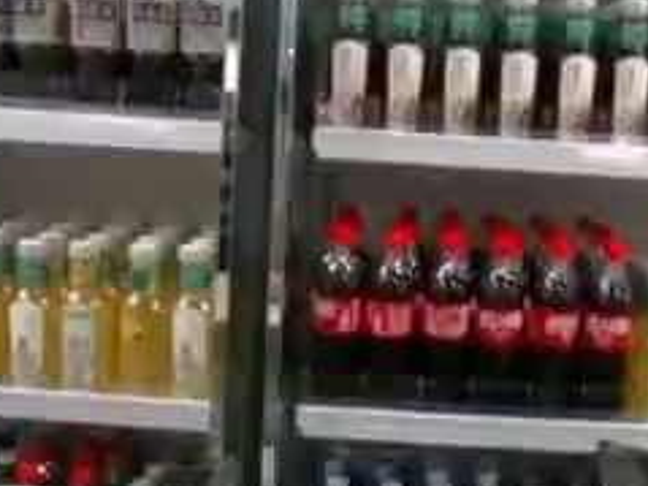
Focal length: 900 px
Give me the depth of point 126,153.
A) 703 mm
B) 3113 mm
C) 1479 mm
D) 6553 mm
C)
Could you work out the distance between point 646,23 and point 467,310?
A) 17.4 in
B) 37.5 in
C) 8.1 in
A)
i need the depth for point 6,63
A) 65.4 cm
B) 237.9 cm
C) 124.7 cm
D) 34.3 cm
C)
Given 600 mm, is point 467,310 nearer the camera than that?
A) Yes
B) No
B)
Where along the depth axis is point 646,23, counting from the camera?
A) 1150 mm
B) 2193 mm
A)
